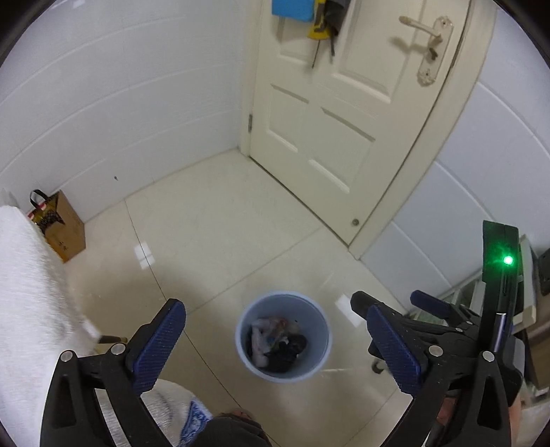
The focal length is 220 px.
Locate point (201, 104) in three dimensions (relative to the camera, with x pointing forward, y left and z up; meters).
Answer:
(0.568, 0.218, 0.360)

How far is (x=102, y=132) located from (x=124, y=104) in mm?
116

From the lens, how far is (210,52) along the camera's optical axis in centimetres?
45.5

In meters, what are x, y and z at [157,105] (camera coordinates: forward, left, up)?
(0.509, 0.342, 0.350)

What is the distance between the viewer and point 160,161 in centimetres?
64.9

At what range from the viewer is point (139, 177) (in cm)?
65.1

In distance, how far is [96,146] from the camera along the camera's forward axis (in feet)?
1.620

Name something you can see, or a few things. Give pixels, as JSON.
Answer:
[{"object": "light blue trash bin", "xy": [246, 323]}, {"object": "cream door", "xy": [338, 99]}]

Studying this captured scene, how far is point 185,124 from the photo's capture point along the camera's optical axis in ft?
1.955

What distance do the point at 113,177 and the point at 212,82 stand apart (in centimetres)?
45.4

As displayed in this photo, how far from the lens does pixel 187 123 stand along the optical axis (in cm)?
59.4

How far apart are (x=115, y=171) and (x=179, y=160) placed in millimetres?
234

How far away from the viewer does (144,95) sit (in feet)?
1.538

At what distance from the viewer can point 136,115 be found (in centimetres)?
49.9

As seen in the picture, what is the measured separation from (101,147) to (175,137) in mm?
255
